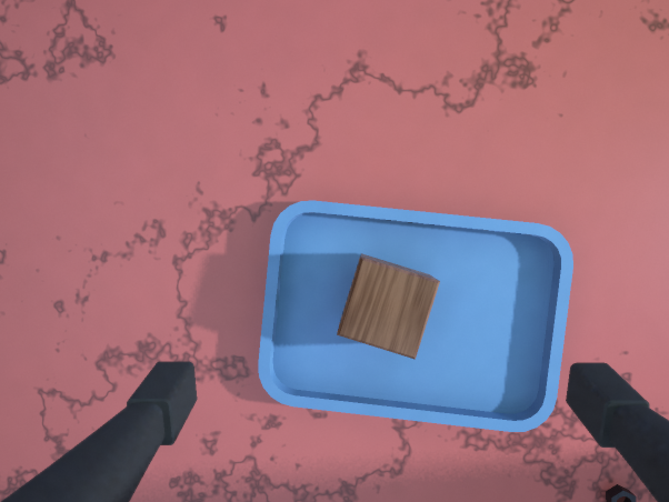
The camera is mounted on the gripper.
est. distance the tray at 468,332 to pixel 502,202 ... 73 mm
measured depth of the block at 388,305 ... 230 mm
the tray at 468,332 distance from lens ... 267 mm
